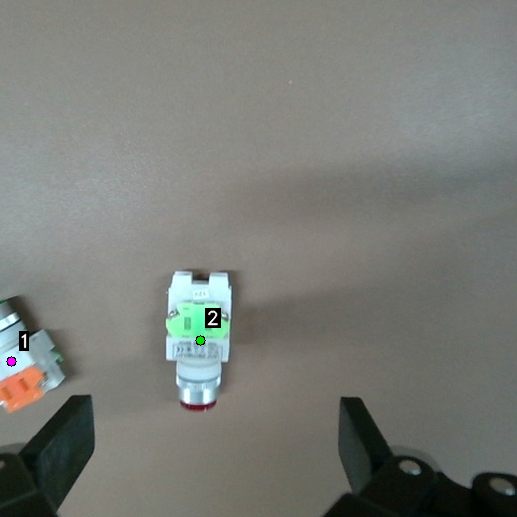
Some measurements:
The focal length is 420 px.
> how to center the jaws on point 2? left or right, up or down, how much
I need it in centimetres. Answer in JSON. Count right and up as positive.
{"right_cm": -1.4, "up_cm": 0.9}
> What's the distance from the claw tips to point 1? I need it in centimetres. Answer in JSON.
{"estimate_cm": 14.7}
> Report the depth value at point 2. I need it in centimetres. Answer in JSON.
{"estimate_cm": 24.7}
